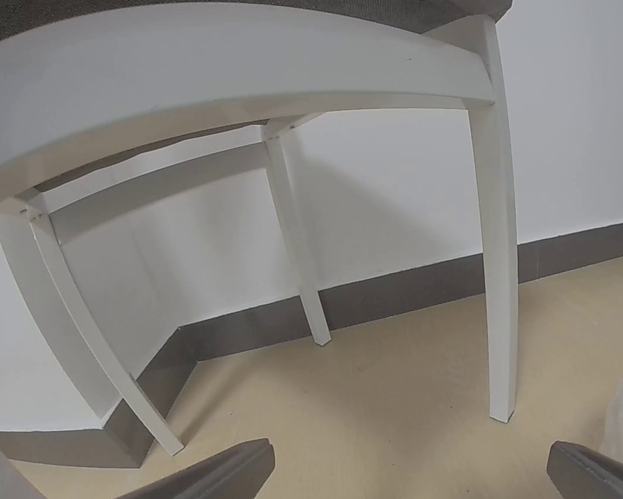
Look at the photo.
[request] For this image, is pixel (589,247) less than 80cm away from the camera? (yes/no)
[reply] Yes
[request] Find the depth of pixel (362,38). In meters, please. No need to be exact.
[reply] 0.12
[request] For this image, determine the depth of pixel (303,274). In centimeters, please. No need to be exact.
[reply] 55
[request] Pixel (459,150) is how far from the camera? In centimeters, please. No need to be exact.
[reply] 50
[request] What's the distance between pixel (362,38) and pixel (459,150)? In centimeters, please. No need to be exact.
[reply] 46
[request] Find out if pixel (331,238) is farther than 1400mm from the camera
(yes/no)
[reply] No
